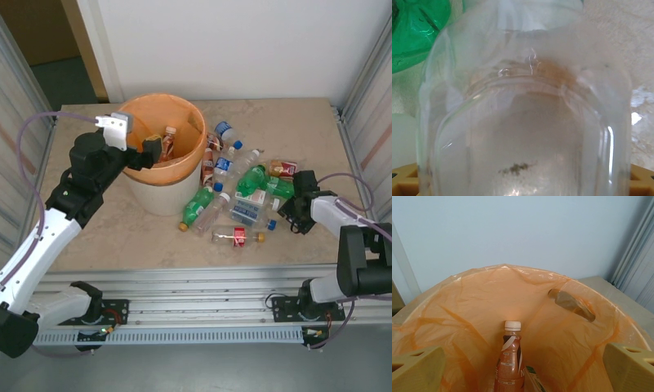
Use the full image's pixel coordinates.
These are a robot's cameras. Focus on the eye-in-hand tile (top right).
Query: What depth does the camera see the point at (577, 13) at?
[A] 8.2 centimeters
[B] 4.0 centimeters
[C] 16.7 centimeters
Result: A
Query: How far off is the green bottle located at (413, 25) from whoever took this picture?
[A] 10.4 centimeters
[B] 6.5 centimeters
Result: B
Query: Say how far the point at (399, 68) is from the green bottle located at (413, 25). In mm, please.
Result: 26 millimeters
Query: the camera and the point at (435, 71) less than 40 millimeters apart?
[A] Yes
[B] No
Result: B
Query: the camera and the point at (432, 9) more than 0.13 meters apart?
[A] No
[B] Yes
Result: A
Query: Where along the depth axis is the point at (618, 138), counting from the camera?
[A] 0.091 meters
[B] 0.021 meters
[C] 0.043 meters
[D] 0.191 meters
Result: A
